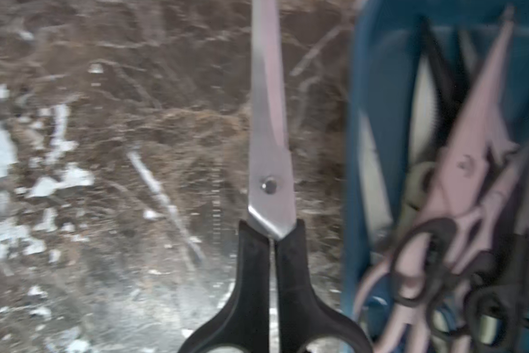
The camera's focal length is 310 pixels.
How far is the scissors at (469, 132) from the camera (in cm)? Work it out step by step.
True span ~ 18.9 cm
Opposite edges: (405, 347), (507, 8)
Apparent span = sqrt((507 - 405)**2 + (347 - 8)**2) = 354 px
Depth = focal length * true span / apparent span = 310 * 18.9 / 354 = 16.6 cm
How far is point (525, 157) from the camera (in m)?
0.174
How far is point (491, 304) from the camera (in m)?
0.162
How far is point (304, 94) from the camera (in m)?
0.202
